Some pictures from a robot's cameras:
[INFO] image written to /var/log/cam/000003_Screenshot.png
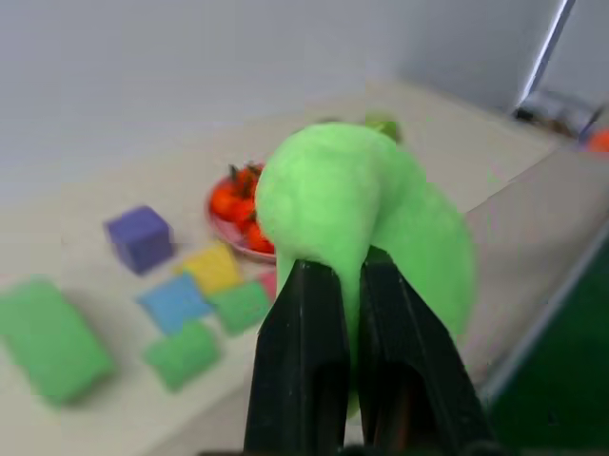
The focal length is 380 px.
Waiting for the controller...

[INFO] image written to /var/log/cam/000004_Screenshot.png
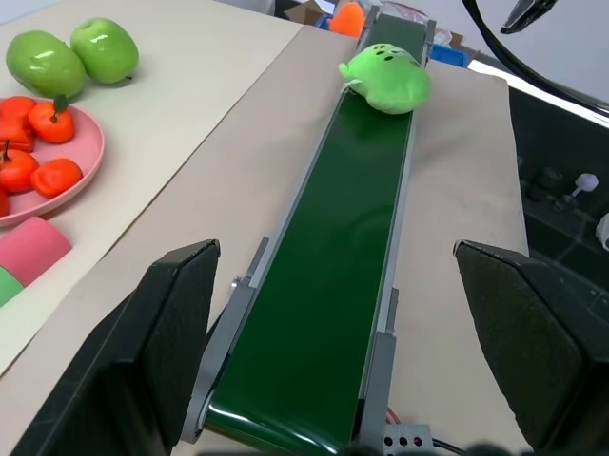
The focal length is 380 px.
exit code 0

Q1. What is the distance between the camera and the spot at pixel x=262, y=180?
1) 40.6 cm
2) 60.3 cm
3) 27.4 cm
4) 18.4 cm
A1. 1)

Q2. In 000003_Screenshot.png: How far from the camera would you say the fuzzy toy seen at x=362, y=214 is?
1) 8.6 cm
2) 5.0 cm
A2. 1)

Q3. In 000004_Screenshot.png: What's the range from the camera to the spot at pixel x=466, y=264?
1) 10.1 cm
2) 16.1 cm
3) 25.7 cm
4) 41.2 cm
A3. 1)

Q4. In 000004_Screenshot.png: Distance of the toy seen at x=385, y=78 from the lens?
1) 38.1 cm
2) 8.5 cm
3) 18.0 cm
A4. 1)

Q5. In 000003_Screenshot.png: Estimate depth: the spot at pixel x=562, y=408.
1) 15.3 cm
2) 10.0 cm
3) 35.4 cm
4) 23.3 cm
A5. 4)

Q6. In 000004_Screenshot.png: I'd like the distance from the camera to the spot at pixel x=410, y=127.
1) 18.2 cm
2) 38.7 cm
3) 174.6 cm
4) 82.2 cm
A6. 2)

